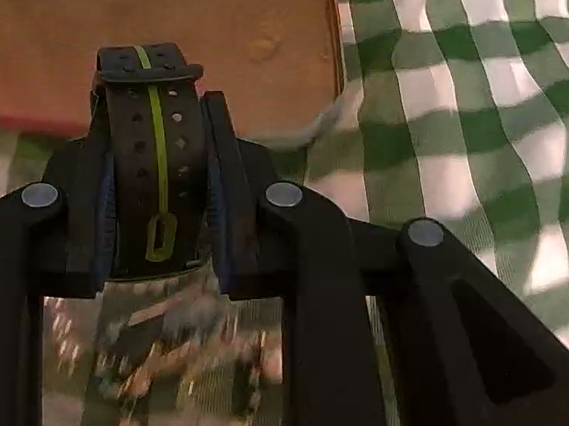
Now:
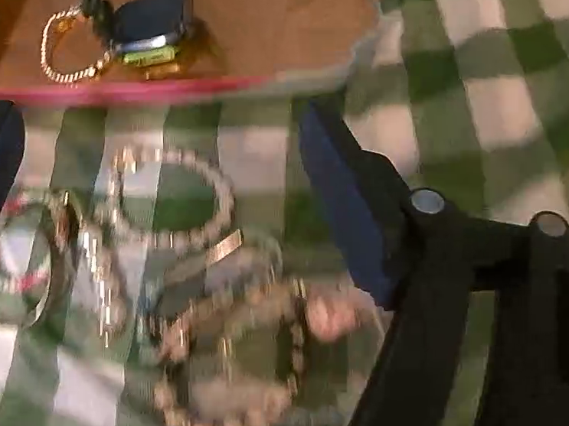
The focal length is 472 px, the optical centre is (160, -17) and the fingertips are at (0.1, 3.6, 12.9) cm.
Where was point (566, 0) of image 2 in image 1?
[512, 89]
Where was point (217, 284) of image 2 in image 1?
[174, 328]
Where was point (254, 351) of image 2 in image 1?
[213, 390]
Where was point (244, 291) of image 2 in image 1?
[204, 338]
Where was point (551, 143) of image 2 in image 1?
[488, 219]
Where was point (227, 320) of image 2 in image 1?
[189, 363]
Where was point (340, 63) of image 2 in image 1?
[306, 127]
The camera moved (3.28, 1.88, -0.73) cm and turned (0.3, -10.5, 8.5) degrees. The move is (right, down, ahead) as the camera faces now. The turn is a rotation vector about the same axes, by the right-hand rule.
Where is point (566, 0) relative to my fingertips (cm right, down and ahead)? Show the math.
Same point in image 1: (512, 89)
Lens distortion: large, but it mostly cancels out here
Corrected for the turn = (512, 89) rotated by (-0.3, 10.5, -8.5) degrees = (686, 41)
Shift in x = 686 − 566 = 120 px
Pixels from centre = 686 − 160 = 526 px
Depth = (focal length × move right − pixels from centre × move ahead) / shift = (472 × 3.28 − 526 × (-0.73)) / 120 = (1548.16 − (-383.98)) / 120 = 1932.14 / 120 = 16.1 cm
Right of the camera ≈ 19.2 cm
Down from the camera ≈ 0.8 cm
Offset = (right, down, depth) − fingertips = (19.2, 0.8, 16.1) − (0.1, 3.6, 12.9) = (19.1, -2.8, 3.2) cm
Between the fingers? no
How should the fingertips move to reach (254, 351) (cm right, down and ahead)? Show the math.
Same point in image 1: (213, 390)
Lens distortion: too large to triangulate
Estimated depth ≈ 13.2 cm
Right of the camera ≈ 3.5 cm
Down from the camera ≈ 13.6 cm
Offset = (right, down, depth) − fingertips = (3.5, 13.6, 13.2) − (0.1, 3.6, 12.9) = (3.4, 10.0, 0.3) cm
Between the fingers? no
